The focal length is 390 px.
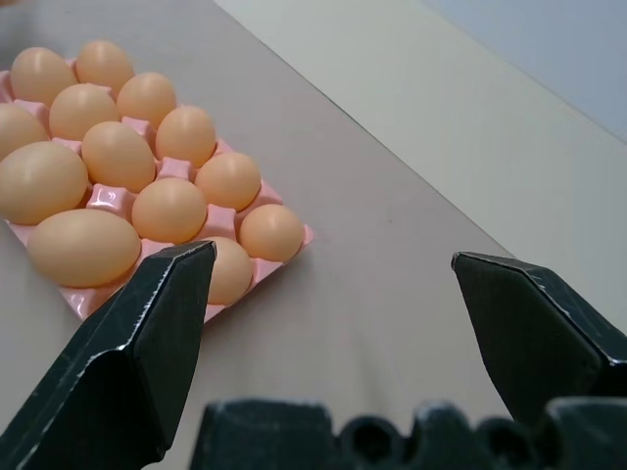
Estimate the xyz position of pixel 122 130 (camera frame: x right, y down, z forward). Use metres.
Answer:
(-0.110, -0.061, 0.227)

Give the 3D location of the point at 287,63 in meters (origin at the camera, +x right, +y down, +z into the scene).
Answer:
(-0.023, -0.190, 0.426)

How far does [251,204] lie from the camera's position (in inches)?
9.69

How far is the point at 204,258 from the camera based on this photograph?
0.305 feet

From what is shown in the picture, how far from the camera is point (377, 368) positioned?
22.1cm

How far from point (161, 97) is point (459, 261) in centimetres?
24.3

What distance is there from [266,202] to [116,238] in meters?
0.094

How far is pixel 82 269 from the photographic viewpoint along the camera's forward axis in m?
0.178

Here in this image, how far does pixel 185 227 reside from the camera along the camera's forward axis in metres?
0.212

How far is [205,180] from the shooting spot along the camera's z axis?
23.8 cm

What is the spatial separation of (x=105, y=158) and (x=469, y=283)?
8.18 inches

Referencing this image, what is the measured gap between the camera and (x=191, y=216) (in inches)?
8.36

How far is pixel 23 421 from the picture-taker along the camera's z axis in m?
0.051

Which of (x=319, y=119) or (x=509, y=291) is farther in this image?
(x=319, y=119)

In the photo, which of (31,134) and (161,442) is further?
(31,134)

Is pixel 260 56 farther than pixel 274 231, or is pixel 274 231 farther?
pixel 260 56

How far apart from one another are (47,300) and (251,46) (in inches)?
13.44

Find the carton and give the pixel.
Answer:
[107,200]
